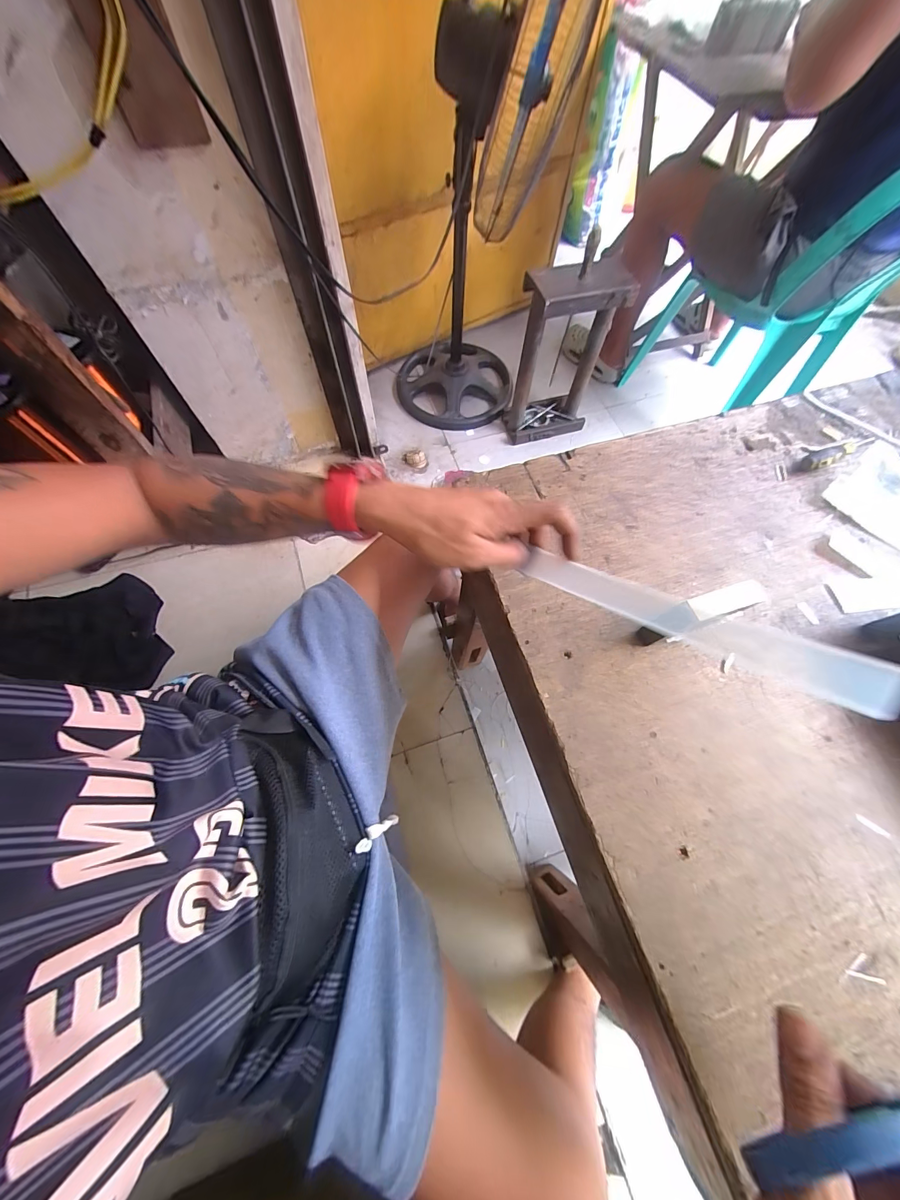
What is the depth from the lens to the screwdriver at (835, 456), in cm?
44.8
